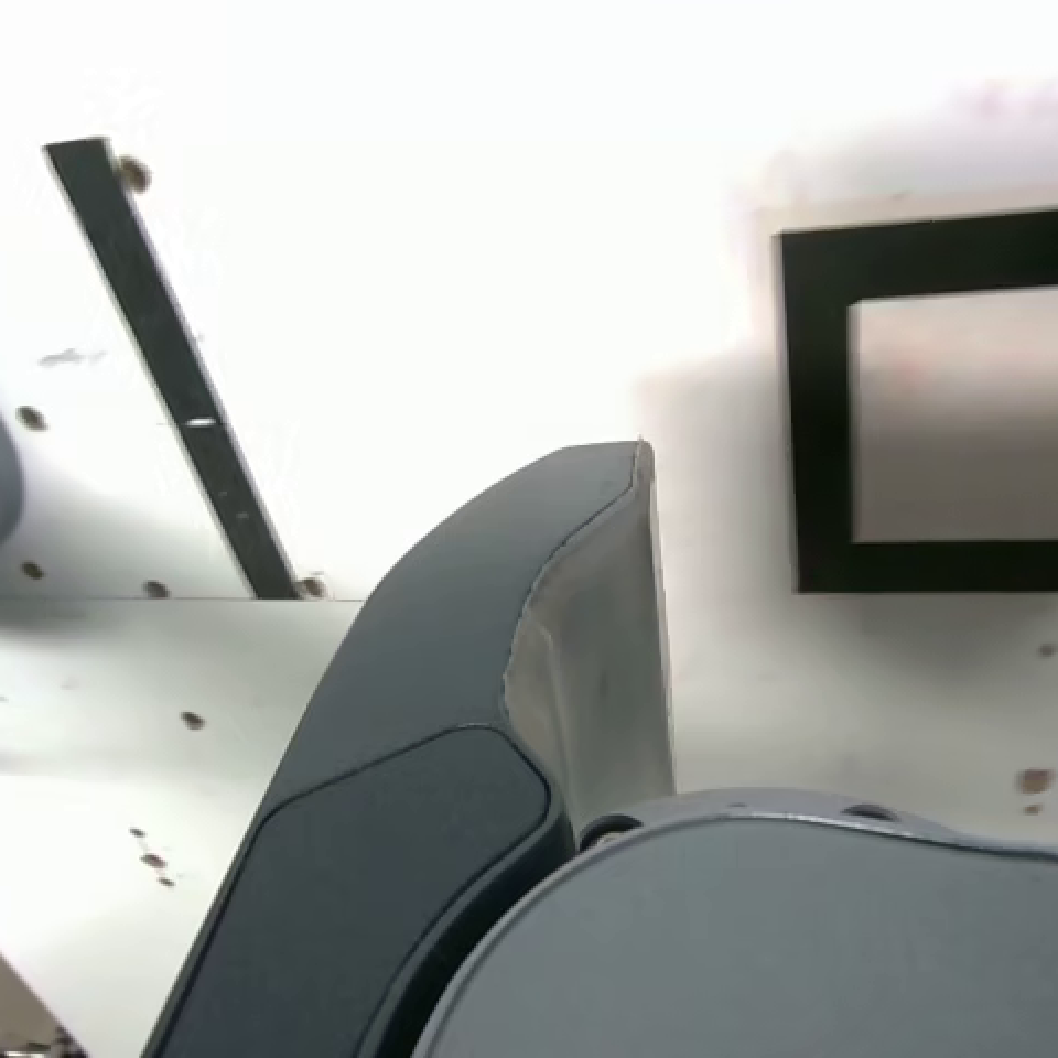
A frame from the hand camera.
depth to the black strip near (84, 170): 22.8 centimetres
